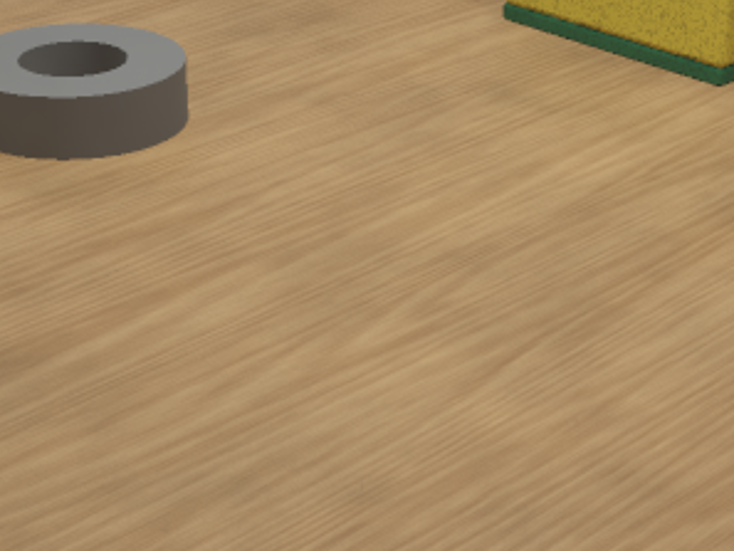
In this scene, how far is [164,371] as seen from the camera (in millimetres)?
453

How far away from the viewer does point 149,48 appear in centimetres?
60.0

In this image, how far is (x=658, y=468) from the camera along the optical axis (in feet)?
1.355

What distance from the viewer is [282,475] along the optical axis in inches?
16.20
